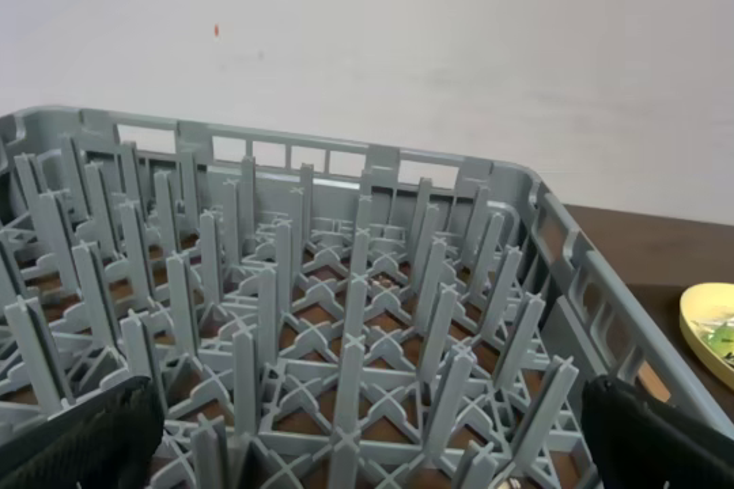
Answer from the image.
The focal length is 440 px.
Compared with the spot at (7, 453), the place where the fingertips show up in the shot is higher.
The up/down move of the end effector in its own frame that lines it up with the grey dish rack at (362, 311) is 8 centimeters down.
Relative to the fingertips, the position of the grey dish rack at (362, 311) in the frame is higher.
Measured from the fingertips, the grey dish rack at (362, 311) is 17 centimeters away.
